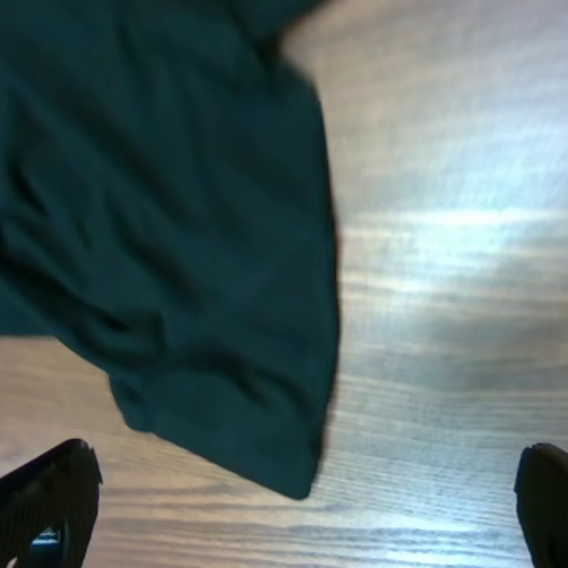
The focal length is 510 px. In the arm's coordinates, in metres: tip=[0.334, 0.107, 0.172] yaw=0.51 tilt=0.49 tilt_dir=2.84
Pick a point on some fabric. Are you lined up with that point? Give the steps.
Fabric: at (67, 158)
Spot straight below the gripper: (430, 322)
Gap right in the picture ≈ -0.234 m
Gap up in the picture ≈ 0.096 m
Picture right, in the arm's axes = (cos(yaw), sin(yaw)) = (cos(0.51), sin(0.51)) = (0.873, 0.488)
Picture up, in the arm's axes = (-sin(yaw), cos(yaw)) = (-0.488, 0.873)
Move = gap right × picture right + gap up × picture up = -0.234 × (0.873, 0.488) + 0.096 × (-0.488, 0.873) = (-0.251, -0.030) m
Goal = tip + move = (0.334, 0.107) + (-0.251, -0.030) = (0.083, 0.077) m
Length of the move = √((-0.251)² + (-0.030)²) = 0.253 m
Lined up (within 0.02 m)? 0.253 ≥ 0.02, so no
